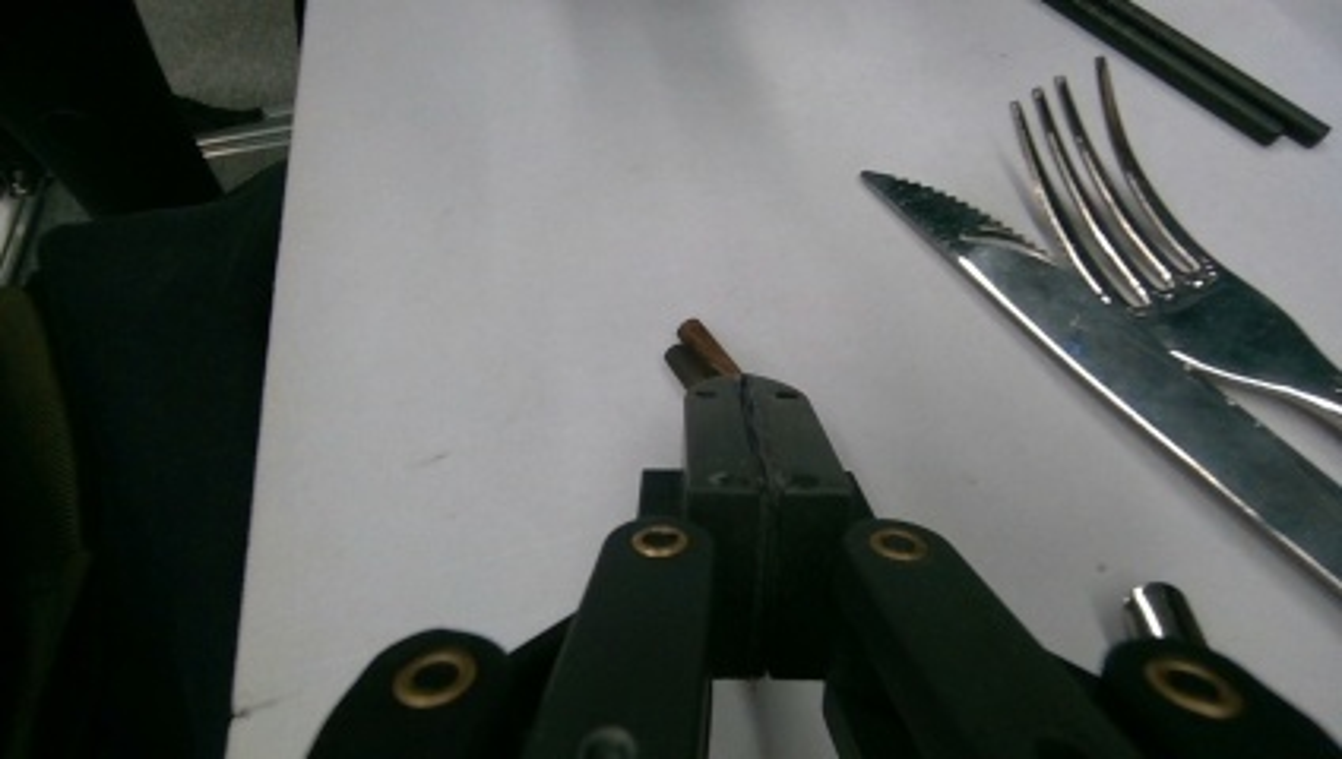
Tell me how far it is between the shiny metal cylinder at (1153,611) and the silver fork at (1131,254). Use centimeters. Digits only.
7

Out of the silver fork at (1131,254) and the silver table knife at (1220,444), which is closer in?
silver table knife

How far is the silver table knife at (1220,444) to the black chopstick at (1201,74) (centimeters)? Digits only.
9

